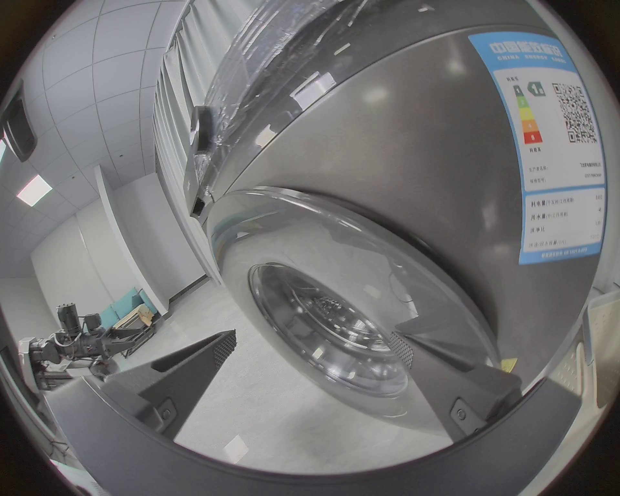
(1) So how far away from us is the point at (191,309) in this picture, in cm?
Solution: 203.5 centimetres
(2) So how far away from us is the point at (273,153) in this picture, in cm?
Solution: 11.4 centimetres
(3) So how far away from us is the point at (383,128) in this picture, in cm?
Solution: 6.6 centimetres
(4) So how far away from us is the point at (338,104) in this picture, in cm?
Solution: 7.1 centimetres
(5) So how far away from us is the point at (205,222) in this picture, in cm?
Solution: 30.5 centimetres
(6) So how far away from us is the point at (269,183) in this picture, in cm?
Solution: 13.4 centimetres
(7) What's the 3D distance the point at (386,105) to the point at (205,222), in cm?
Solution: 34.9 centimetres
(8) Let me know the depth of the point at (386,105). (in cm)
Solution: 5.9 centimetres
